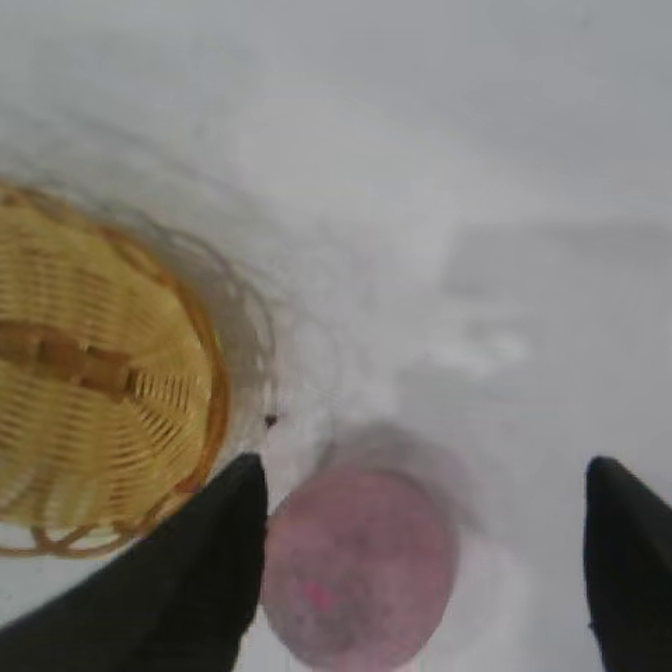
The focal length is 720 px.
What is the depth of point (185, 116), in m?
0.256
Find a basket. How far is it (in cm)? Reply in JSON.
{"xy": [102, 377], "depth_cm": 24.9}
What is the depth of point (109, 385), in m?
0.248
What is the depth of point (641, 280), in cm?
22.3
